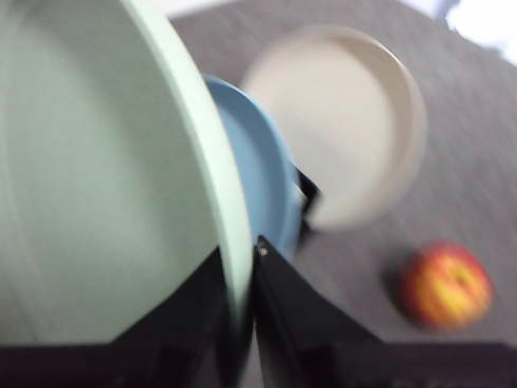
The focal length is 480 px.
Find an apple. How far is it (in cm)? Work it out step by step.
Location: (445, 286)
Endpoints: (416, 318), (475, 258)
Size in the image = sqrt((475 - 416)^2 + (318 - 258)^2) = 84 px
Physical size ≈ 7.8 cm
Depth = focal length * physical size / size in the image = 480 * 7.8 / 84 = 44.6 cm
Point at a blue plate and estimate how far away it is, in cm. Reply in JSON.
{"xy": [269, 175], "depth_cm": 37.5}
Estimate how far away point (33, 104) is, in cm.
20.0
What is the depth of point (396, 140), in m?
0.46
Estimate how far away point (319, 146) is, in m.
0.51
